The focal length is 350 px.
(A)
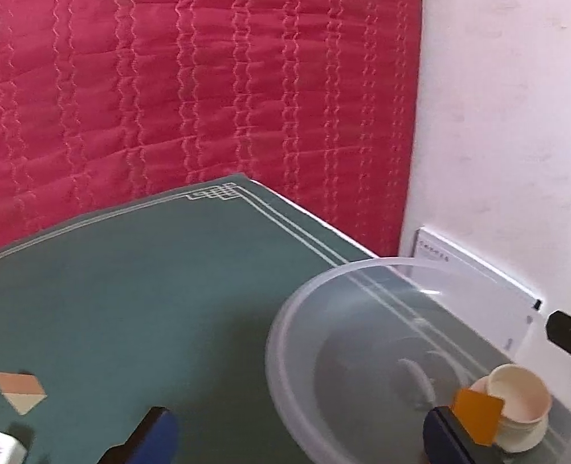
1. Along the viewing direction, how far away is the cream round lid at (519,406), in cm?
16.7 cm
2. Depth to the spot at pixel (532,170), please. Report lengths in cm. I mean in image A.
62.9 cm
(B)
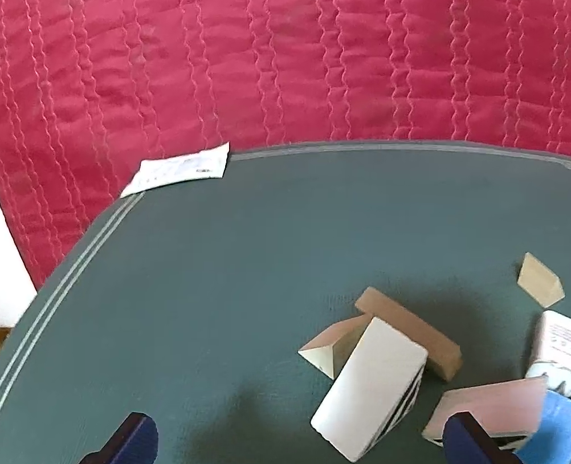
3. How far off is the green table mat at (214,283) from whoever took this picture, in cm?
25.1 cm
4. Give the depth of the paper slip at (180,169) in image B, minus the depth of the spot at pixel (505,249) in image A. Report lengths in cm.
-25.1 cm
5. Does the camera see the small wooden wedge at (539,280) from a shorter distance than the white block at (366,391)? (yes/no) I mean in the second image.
no
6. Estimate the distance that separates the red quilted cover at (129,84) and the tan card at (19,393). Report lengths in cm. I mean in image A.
47.4 cm
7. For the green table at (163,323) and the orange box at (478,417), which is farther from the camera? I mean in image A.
the green table
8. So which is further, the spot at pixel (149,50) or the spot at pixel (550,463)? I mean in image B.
the spot at pixel (149,50)
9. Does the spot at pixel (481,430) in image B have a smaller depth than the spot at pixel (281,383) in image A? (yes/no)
yes
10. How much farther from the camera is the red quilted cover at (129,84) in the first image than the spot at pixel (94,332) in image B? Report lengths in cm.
27.2 cm
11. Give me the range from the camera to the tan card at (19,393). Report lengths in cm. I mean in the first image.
17.9 cm
